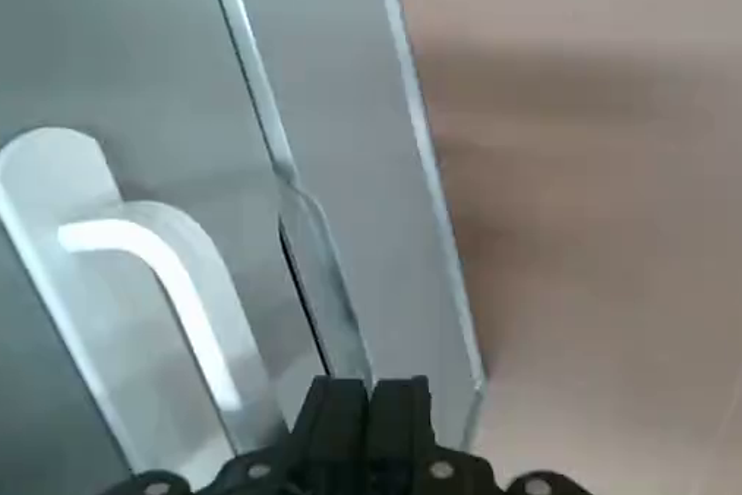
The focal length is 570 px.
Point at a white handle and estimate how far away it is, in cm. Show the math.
Pixel: (66, 216)
Edges: (61, 336), (218, 254)
Size in the image = √((218 - 61)² + (336 - 254)²) = 177 px
True size ≈ 3.9 cm
Depth = focal length × true size / size in the image = 570 × 3.9 / 177 = 12.6 cm
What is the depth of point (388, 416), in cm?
12.2
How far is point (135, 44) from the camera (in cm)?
15.7
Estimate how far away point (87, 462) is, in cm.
13.0
